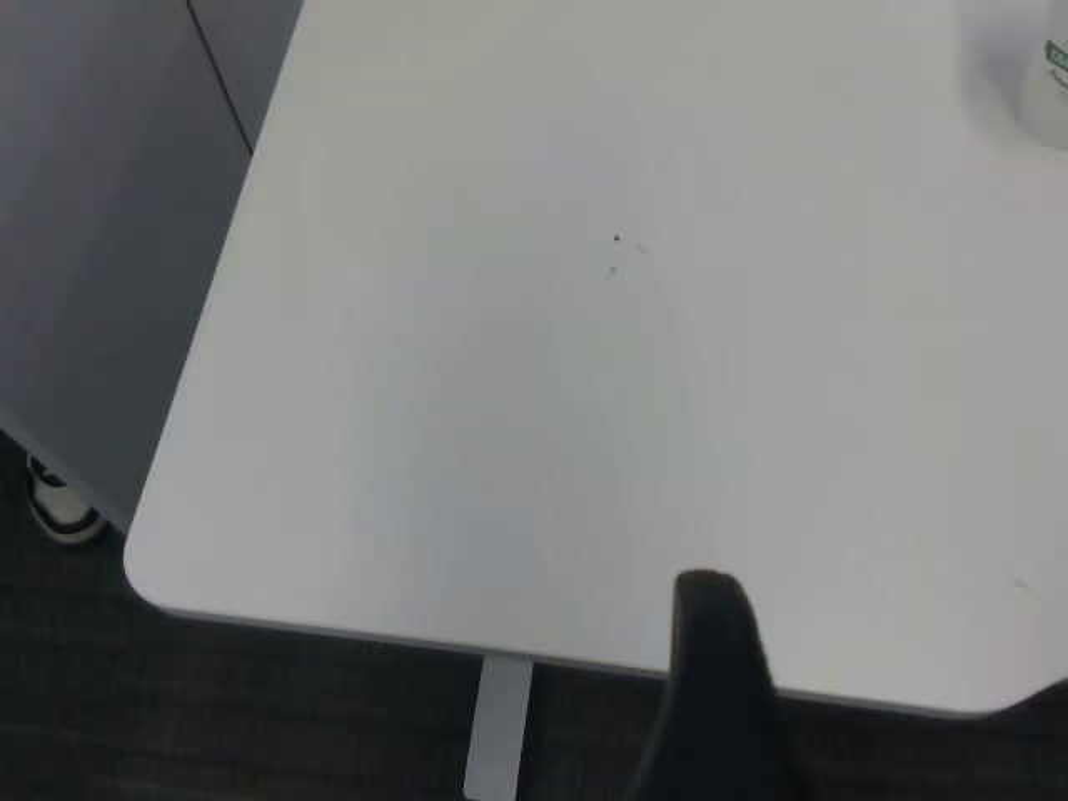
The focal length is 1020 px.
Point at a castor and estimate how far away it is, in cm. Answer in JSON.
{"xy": [59, 506], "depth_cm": 141.8}
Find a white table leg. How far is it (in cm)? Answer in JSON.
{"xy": [496, 725], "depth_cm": 127.5}
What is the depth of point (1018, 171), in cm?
57.9
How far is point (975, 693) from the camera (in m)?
0.45
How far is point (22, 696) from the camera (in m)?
1.34
